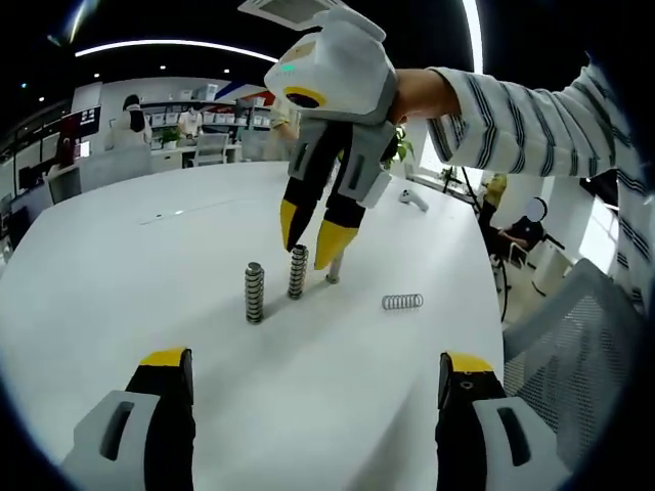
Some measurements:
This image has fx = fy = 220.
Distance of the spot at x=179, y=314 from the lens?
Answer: Its depth is about 168 millimeters.
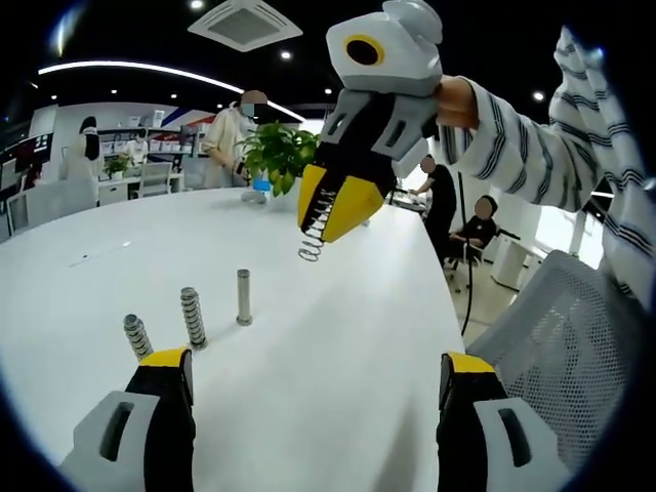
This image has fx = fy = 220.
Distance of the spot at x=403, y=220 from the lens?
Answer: Its depth is about 1057 millimeters.
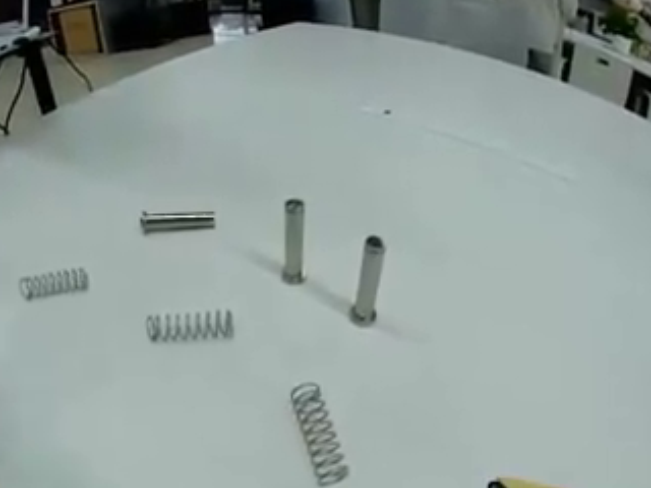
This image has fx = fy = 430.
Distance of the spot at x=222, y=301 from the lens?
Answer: Its depth is about 271 millimeters.
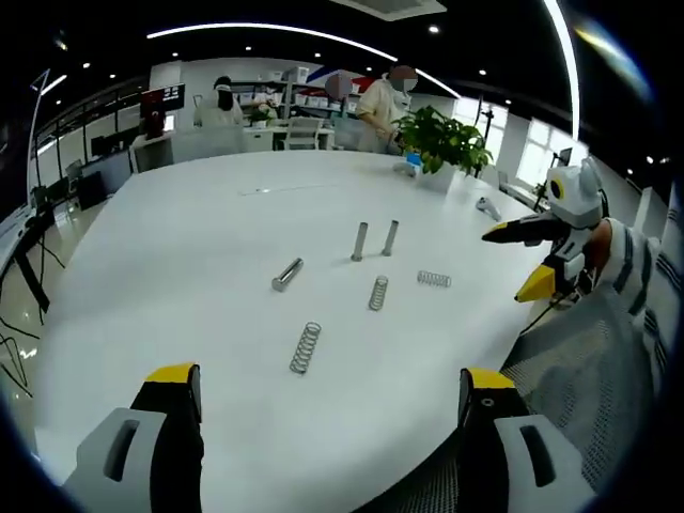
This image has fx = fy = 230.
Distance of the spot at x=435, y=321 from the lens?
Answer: Its depth is about 255 millimeters.
